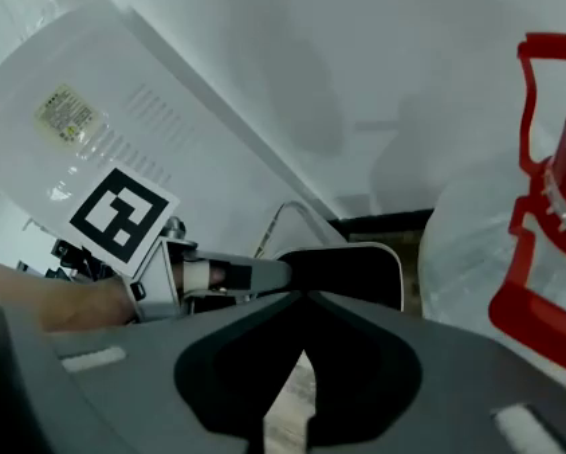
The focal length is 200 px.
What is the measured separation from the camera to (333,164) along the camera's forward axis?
0.369m

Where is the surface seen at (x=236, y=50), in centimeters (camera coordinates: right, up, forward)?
(-7.1, 23.2, 21.2)

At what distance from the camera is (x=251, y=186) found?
1.167ft

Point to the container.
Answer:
(354,266)

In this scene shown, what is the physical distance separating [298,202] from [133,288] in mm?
370

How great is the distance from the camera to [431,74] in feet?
0.519

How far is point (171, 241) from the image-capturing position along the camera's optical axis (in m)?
0.132

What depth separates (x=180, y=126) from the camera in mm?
256

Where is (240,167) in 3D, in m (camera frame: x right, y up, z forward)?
(-0.074, 0.100, 0.335)

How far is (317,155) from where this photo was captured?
0.358m

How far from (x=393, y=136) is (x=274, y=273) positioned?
26.5 centimetres

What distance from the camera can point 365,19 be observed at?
0.134 meters

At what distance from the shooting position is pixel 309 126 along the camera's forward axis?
303 mm

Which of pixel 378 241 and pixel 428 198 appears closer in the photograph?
pixel 428 198

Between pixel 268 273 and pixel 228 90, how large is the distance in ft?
0.924

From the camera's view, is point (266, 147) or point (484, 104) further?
point (266, 147)

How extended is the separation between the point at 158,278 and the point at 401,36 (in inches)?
12.24

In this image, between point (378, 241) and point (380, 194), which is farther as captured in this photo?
point (378, 241)
